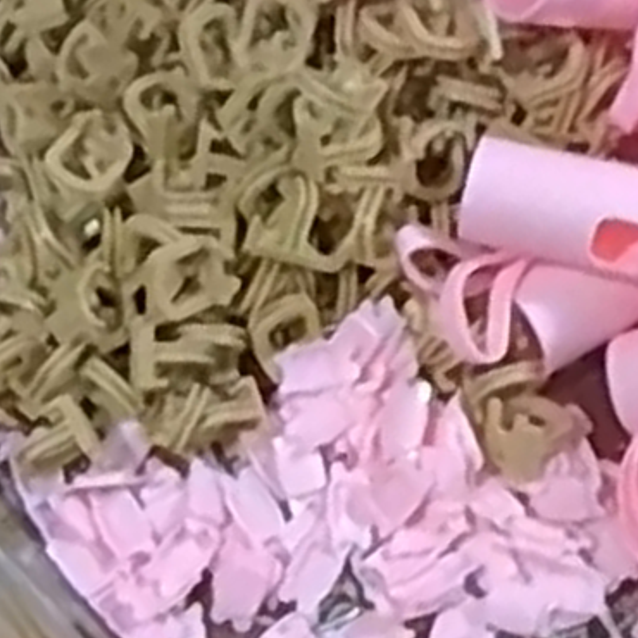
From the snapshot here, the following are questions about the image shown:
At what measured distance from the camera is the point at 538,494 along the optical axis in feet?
1.308

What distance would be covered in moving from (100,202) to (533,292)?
0.436ft

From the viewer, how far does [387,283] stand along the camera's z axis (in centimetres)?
40.2

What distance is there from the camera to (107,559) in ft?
1.272

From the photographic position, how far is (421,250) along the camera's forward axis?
1.306ft

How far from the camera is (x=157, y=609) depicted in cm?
38.2

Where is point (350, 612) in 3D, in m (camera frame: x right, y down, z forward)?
(0.009, 0.085, 0.392)

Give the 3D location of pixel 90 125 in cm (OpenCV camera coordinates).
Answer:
(-7.0, -5.9, 40.9)

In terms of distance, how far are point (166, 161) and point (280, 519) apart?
113mm

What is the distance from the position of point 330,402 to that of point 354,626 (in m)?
0.065

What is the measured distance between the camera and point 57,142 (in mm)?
405

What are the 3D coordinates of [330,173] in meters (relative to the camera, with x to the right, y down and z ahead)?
(0.003, -0.042, 0.384)

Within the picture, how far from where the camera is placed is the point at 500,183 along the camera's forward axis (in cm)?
39.0

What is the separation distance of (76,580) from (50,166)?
12.2cm

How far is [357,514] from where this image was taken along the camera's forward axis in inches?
15.57

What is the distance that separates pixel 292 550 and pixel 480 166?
4.89 inches

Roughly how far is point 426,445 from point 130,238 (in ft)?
0.351

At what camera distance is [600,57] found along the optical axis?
0.396 meters
